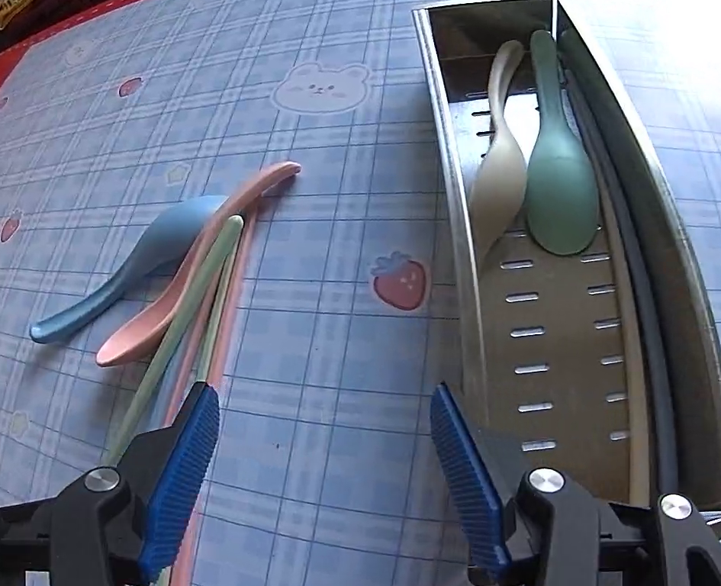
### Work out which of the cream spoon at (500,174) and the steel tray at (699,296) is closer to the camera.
steel tray

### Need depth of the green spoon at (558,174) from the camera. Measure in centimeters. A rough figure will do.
20

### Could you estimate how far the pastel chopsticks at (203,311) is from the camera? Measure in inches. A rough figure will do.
8

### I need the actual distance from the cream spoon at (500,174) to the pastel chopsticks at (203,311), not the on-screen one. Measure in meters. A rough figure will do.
0.15

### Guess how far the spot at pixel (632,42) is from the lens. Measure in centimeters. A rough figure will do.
25

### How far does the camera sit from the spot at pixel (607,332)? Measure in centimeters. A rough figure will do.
18

